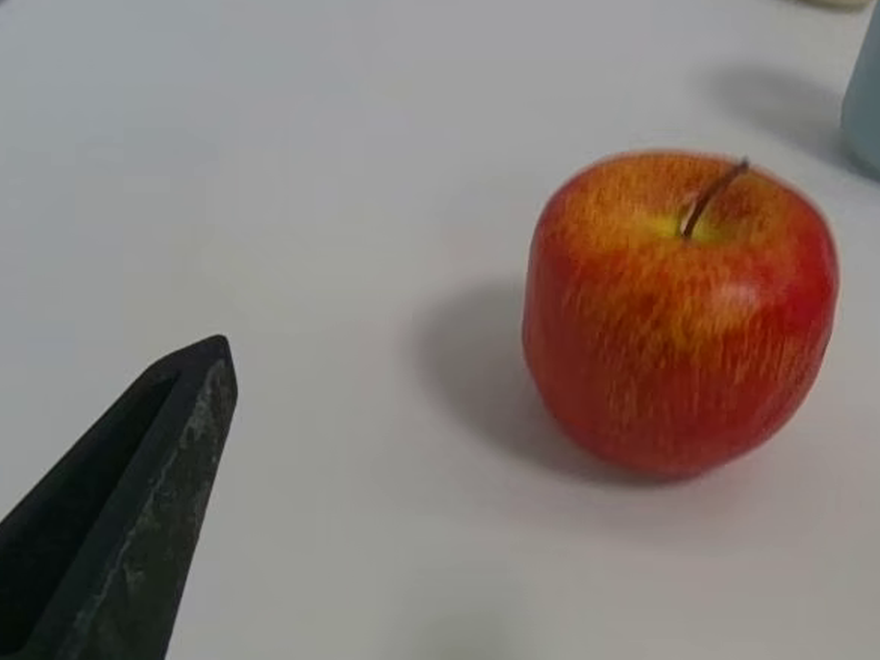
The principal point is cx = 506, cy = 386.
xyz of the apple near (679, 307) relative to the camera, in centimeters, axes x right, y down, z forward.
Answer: [3.7, -1.7, 21.1]
